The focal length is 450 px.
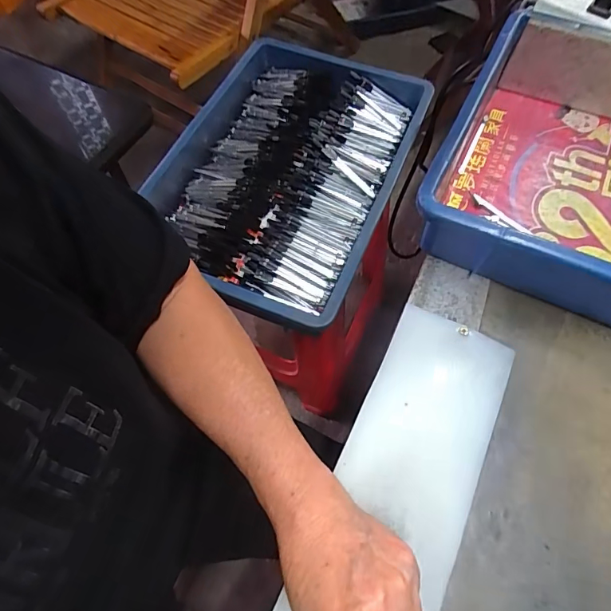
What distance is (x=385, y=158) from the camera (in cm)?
62.8

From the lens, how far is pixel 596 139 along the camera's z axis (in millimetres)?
449

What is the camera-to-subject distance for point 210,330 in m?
0.319

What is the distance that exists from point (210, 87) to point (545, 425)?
1.031 metres

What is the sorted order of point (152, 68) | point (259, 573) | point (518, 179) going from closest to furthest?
point (518, 179), point (259, 573), point (152, 68)

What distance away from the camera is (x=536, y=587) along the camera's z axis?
0.958ft

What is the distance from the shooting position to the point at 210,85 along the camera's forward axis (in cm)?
106.0

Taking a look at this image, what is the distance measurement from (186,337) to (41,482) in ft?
0.407

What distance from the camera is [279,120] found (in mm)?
626

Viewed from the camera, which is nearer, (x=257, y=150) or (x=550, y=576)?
(x=550, y=576)

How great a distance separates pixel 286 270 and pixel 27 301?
365 millimetres

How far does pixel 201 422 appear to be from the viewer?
0.306 metres

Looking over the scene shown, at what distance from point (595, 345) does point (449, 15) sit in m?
1.237

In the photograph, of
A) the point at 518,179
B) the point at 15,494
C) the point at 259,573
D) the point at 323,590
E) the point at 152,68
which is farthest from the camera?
the point at 152,68

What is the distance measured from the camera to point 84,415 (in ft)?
0.765

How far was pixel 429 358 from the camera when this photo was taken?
13.79 inches

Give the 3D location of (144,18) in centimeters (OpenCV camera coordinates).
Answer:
(-36.0, -64.2, 100.7)

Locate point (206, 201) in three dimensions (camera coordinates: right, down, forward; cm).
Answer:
(-13.0, -13.6, 58.9)

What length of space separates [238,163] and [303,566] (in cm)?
49.6

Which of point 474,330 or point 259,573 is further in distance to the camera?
point 259,573

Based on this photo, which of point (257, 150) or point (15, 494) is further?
point (257, 150)

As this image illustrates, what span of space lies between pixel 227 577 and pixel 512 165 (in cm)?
82.4

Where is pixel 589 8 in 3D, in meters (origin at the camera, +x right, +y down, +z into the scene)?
(0.309, -0.323, 0.489)
